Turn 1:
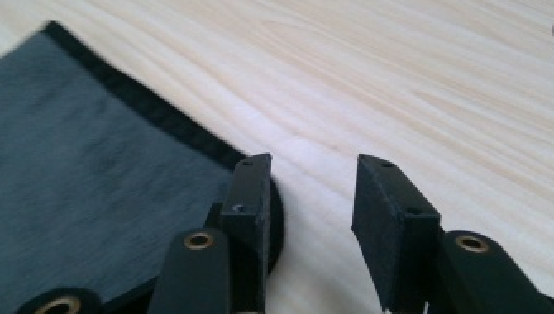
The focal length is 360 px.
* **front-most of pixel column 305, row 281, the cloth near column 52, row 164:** Pixel column 305, row 281.
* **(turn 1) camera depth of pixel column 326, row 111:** 0.17m.
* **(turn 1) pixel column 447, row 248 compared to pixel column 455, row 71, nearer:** Pixel column 447, row 248.
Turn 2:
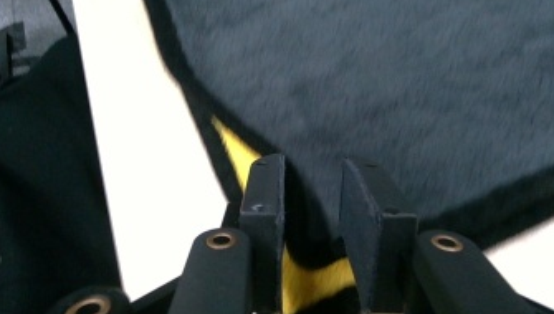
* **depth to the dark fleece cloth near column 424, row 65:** 0.15m.
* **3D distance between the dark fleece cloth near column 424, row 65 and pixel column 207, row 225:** 0.11m.
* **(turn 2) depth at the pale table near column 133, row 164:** 0.15m.
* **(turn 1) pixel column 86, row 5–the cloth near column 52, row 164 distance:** 0.13m.
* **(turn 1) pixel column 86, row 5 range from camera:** 0.24m.
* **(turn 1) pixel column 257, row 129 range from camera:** 0.17m.
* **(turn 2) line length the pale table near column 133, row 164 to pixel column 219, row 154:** 0.04m.
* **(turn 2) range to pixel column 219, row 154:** 0.14m.
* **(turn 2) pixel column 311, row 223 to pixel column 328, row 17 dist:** 0.10m.
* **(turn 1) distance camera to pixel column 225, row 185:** 0.15m.
